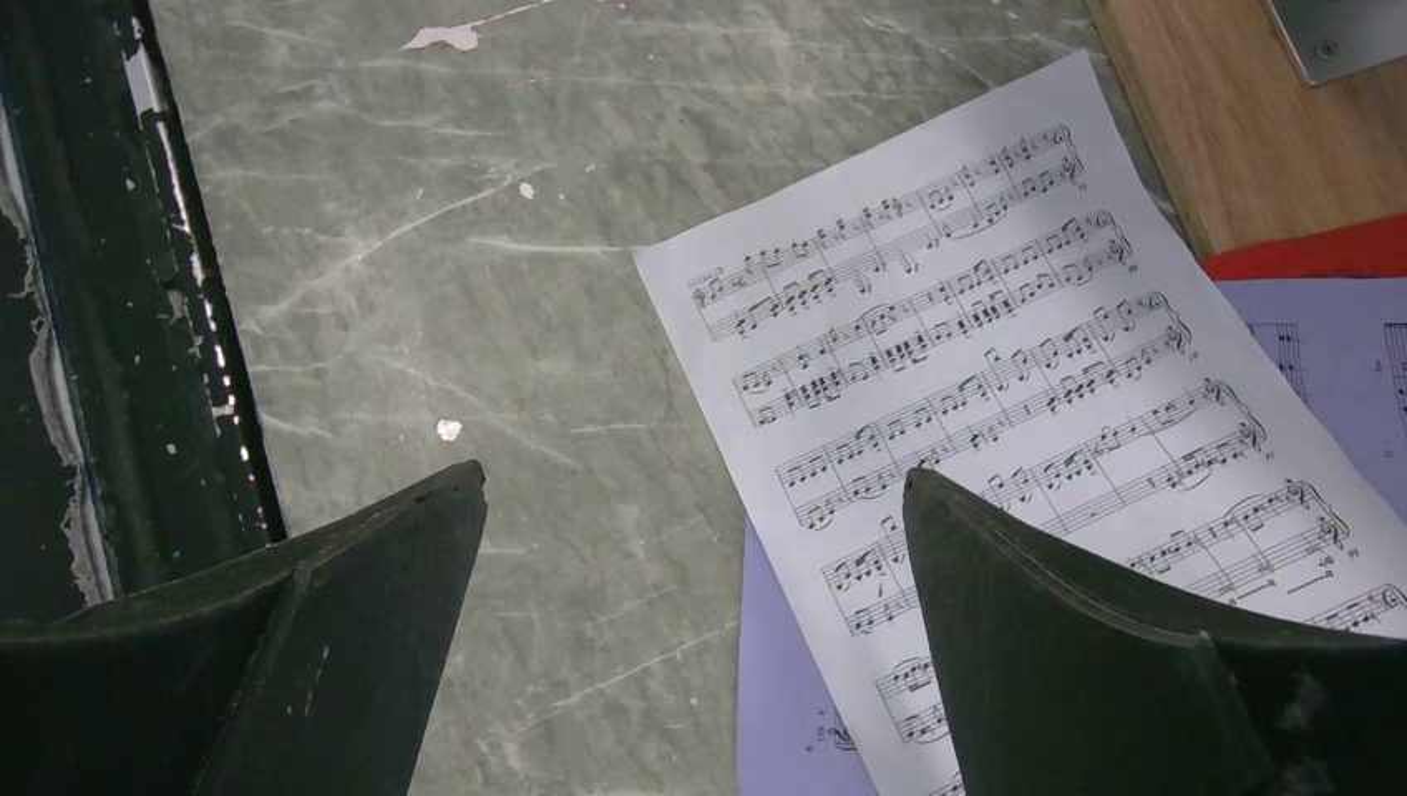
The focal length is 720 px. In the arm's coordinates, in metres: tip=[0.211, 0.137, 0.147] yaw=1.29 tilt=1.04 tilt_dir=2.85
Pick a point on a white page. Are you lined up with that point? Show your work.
White page: at (1175, 438)
Spot straight below the gripper: (703, 500)
Offset right in the image ≈ 0.183 m
Offset up in the image ≈ 0.022 m
Image right, in the arm's axes = (cos(yaw), sin(yaw)) = (cos(1.29), sin(1.29)) = (0.277, 0.961)
Image up, in the arm's axes = (-sin(yaw), cos(yaw)) = (-0.961, 0.277)
Move = offset right · image right + offset up · image up = 0.183 · (0.277, 0.961) + 0.022 · (-0.961, 0.277) = (0.030, 0.182) m
New position = tip + move = (0.211, 0.137) + (0.030, 0.182) = (0.241, 0.319) m
Length of the move = √(0.030² + 0.182²) = 0.184 m
Lined up (within 0.02 m)? 0.184 ≥ 0.02, so no
